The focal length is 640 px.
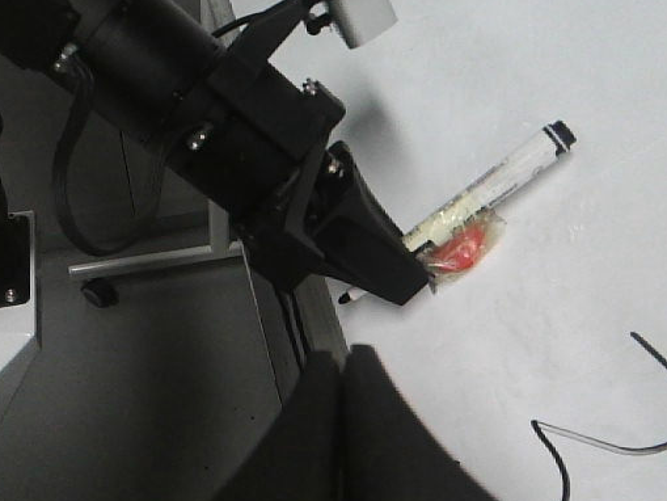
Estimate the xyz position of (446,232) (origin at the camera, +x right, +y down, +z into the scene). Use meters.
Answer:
(0.055, -0.009, 0.309)

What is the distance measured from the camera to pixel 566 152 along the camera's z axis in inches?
11.97

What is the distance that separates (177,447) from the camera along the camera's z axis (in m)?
1.215

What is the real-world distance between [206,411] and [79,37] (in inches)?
43.23

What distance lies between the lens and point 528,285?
297 millimetres

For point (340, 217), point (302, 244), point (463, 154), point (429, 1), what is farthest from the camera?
point (429, 1)

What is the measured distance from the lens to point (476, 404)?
0.297m

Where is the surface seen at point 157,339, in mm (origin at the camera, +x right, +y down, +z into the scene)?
(-362, 182, 1344)

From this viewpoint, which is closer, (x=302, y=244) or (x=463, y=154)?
(x=302, y=244)

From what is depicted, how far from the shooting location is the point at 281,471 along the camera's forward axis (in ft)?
0.248

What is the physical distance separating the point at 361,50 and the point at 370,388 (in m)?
0.362

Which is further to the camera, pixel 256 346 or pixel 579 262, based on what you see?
pixel 256 346

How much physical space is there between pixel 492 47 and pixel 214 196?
182 mm

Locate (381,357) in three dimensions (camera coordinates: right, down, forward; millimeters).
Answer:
(25, 56, 338)

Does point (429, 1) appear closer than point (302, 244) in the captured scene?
No

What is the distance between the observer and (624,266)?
27.2cm

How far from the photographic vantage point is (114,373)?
1308 mm

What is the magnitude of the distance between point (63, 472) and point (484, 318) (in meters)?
1.118

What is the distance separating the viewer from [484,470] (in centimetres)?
28.6

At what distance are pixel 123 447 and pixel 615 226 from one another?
3.726 feet

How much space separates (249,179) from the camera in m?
0.265

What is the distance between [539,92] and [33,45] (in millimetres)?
232

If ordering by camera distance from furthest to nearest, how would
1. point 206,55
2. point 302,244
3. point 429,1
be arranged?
point 429,1, point 206,55, point 302,244
